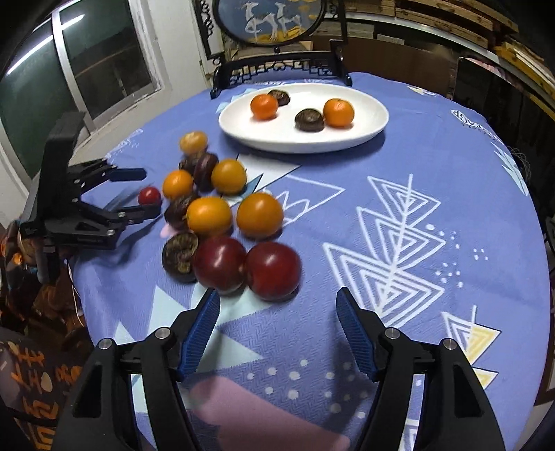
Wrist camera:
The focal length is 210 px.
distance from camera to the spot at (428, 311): 0.121 m
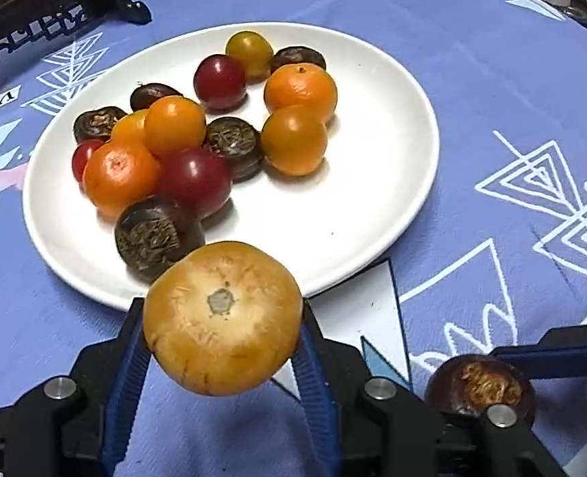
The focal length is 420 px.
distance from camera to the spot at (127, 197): 0.208 m
